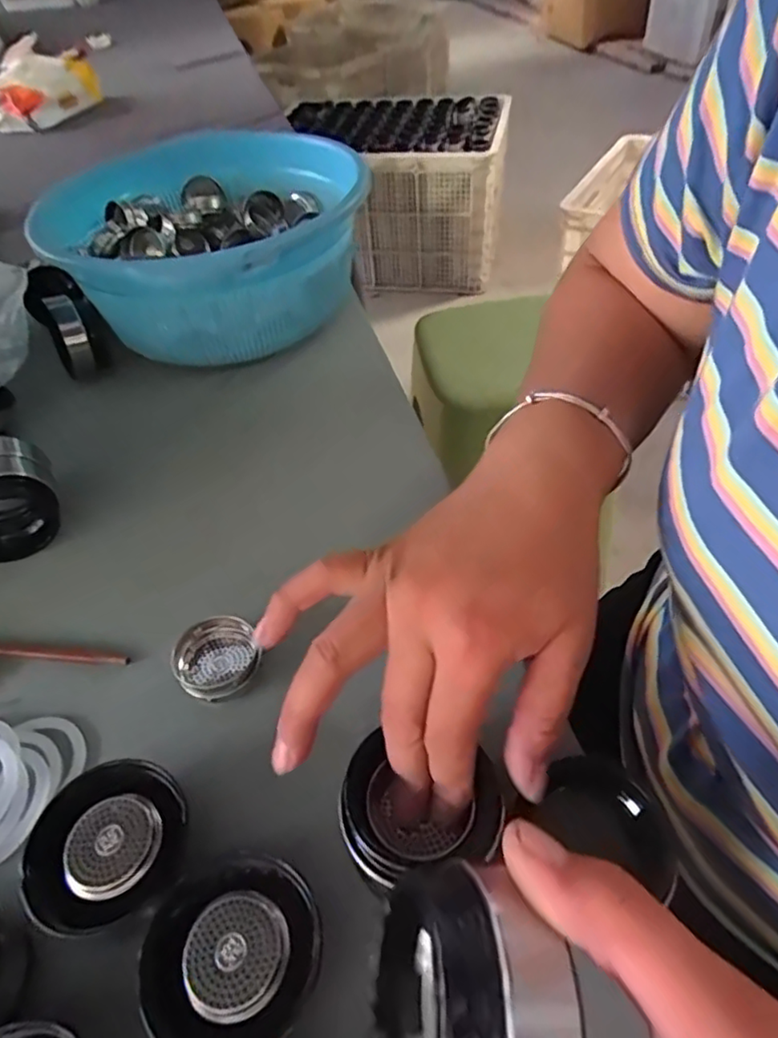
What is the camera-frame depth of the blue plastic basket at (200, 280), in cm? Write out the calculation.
Edges: (25, 239), (354, 239)
Real span across the view ≈ 30.3 cm
Span in the image = 354 − 25 = 329 px
Focal length ≈ 620 px
Distance from the camera = focal length × real span / span in the image = 620 × 30.3 / 329 = 57.1 cm
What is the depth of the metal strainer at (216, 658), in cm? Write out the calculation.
Edges: (171, 658), (261, 658)
Real span across the view ≈ 4.9 cm
Span in the image = 261 − 171 = 90 px
Distance from the camera = focal length × real span / span in the image = 620 × 4.9 / 90 = 33.8 cm
